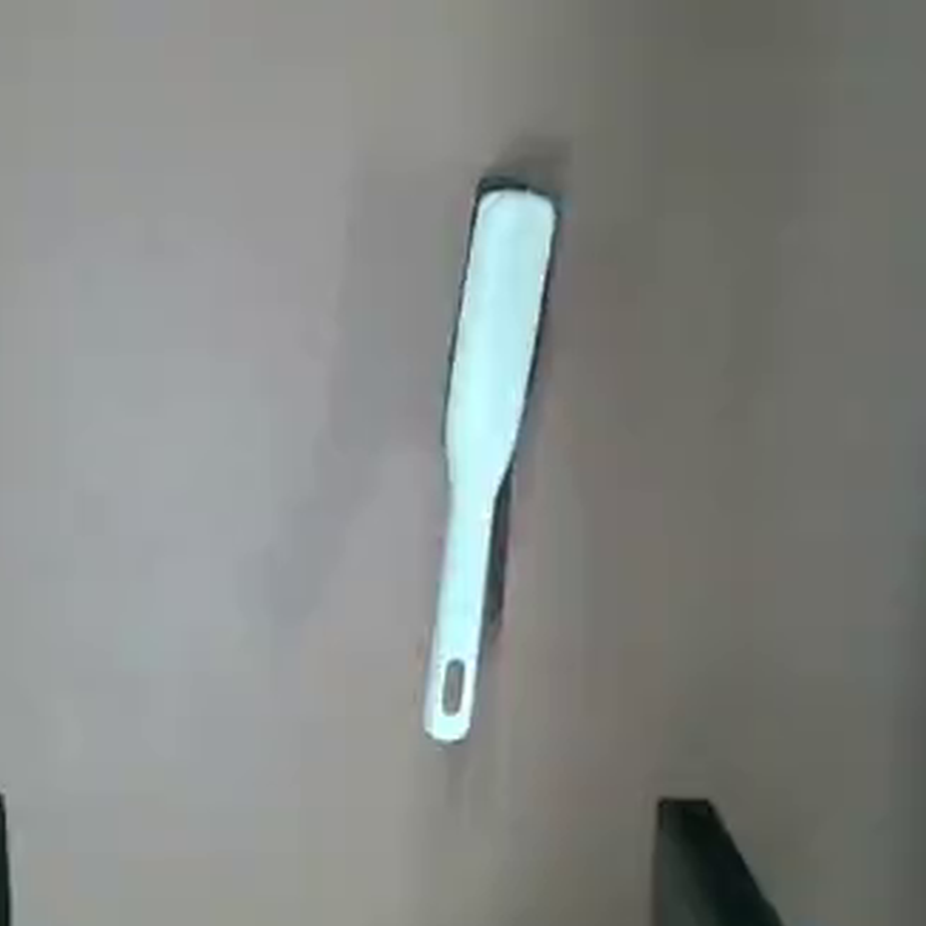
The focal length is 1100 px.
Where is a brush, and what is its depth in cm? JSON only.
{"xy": [479, 446], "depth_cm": 55.2}
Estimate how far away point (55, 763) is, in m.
0.648
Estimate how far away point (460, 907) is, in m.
0.670
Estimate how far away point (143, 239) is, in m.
0.581
